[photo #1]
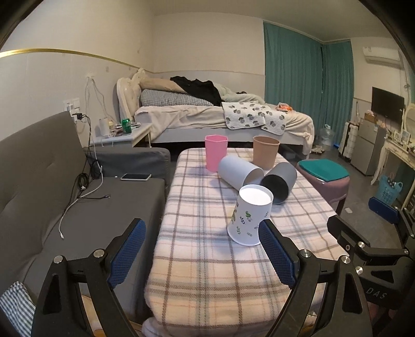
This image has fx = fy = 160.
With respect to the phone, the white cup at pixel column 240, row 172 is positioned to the right in the frame.
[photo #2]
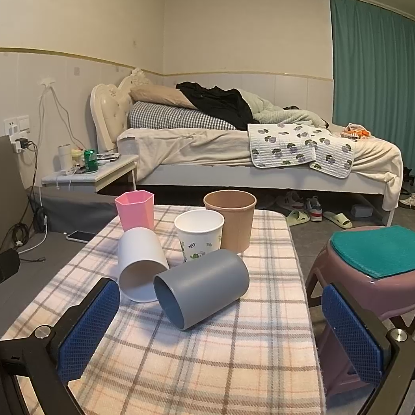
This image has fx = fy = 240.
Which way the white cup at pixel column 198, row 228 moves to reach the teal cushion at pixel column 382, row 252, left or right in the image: right.
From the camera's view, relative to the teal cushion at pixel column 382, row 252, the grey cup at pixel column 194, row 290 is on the left.
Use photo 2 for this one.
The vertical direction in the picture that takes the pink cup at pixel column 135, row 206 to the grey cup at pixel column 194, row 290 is down.
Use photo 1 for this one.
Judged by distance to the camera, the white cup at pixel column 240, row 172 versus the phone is closer.
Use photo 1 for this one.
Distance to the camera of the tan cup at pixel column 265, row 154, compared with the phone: closer.
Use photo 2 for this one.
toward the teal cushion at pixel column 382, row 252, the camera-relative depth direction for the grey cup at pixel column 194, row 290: farther
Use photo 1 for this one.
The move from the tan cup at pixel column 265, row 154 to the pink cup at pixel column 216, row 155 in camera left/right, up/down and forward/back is 15.3cm to the left, 1.0cm down and 1.9cm back.
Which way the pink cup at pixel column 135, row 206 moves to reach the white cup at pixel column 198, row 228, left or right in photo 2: right.
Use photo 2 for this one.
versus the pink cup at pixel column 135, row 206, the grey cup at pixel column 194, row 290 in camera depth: closer
